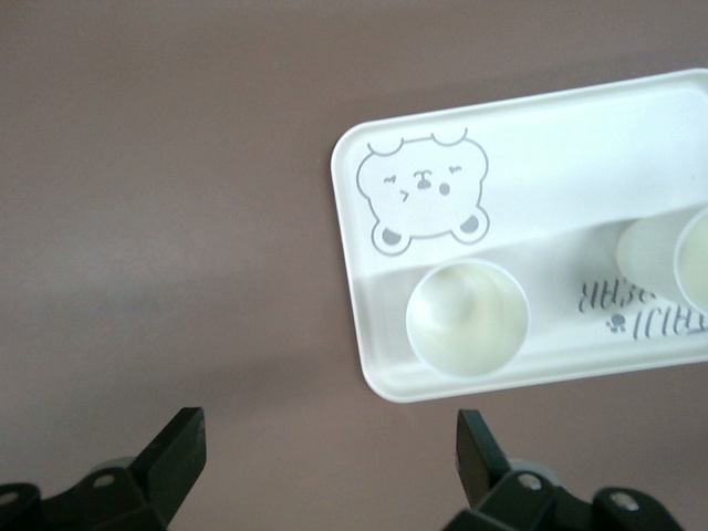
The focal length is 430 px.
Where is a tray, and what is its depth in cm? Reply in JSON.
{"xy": [532, 183], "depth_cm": 33.4}
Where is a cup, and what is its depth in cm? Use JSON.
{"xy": [468, 306], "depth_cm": 34.5}
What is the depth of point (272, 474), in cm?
36.7
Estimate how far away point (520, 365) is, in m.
0.35
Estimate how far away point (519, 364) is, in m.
0.35
